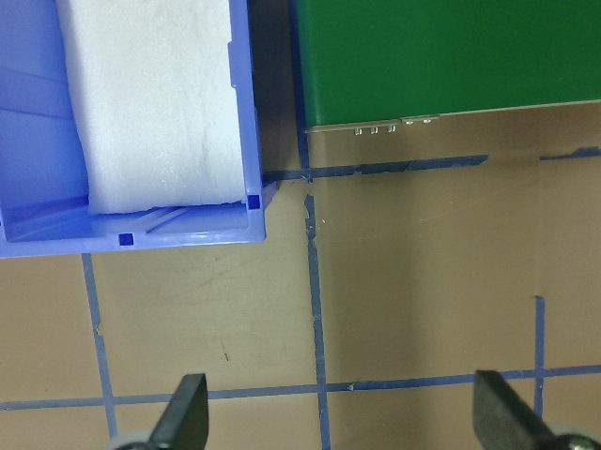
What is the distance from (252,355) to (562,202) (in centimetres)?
36.6

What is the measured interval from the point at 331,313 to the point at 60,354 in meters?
0.31

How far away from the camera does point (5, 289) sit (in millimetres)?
473

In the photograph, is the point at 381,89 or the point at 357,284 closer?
the point at 381,89

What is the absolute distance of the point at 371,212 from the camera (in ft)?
1.49

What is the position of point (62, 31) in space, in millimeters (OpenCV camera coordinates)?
(-219, -179, 395)

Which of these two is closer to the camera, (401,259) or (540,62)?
(540,62)

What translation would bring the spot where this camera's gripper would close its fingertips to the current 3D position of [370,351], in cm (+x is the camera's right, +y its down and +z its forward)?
(6.2, 8.0, 31.9)

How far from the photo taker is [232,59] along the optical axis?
295 mm

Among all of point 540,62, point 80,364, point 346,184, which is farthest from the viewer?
point 80,364

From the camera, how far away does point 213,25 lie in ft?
1.29

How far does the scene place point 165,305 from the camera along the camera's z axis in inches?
18.67

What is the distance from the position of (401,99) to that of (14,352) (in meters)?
0.49

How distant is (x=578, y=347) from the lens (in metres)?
0.48

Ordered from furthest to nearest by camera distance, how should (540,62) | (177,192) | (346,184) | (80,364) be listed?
(80,364) → (346,184) → (177,192) → (540,62)

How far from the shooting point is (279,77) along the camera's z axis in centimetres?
43.0

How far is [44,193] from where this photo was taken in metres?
0.37

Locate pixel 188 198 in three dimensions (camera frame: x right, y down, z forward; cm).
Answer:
(-11.1, -2.7, 42.0)

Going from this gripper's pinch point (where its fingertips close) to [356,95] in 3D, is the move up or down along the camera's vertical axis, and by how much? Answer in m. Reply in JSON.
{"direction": "up", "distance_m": 0.167}

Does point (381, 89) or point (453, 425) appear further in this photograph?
point (453, 425)

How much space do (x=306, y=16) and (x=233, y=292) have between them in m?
0.28

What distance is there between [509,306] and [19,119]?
0.49 m

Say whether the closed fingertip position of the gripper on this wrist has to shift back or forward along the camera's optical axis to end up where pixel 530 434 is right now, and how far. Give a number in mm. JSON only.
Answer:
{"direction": "back", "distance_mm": 51}

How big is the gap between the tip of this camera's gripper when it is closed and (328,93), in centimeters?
26.3

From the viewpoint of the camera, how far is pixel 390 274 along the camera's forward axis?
46.4 cm

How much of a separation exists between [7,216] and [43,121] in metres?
0.09

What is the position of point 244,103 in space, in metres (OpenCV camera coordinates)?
(-0.040, -0.085, 0.300)
